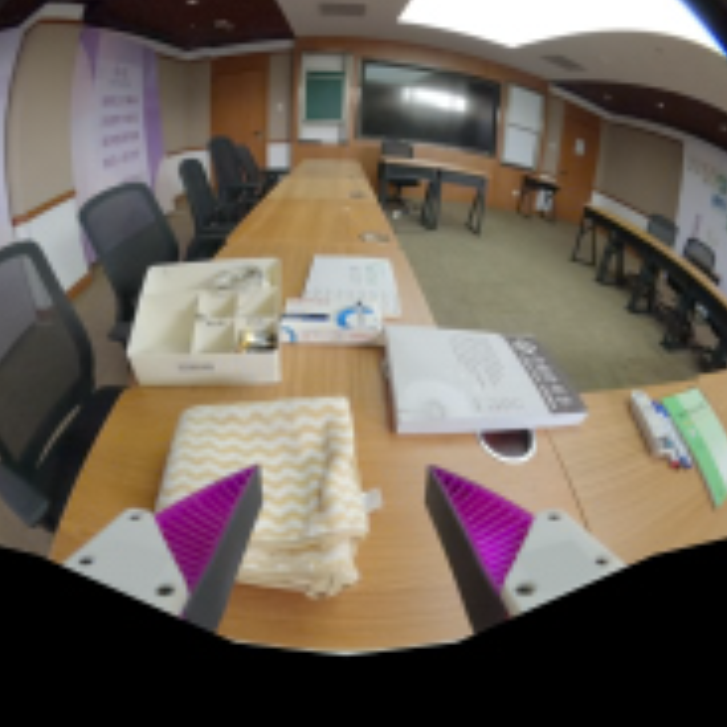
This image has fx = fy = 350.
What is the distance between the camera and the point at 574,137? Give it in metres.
4.516 metres
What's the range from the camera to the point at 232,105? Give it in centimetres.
401.4 centimetres
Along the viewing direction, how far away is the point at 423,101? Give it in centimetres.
420.6 centimetres
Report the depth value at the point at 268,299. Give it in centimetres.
48.2 centimetres
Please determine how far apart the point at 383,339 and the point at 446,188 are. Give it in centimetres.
548.4 centimetres
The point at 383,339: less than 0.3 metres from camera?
no
